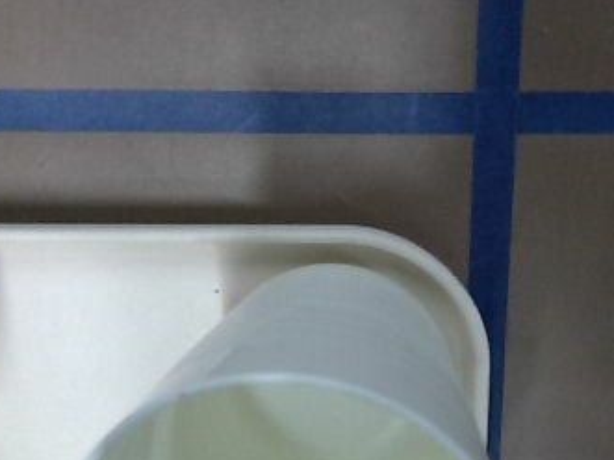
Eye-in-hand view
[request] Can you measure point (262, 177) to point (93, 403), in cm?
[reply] 7.7
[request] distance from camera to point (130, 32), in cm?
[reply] 20.3
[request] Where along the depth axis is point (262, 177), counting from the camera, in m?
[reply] 0.209
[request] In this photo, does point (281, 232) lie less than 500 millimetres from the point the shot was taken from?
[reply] Yes
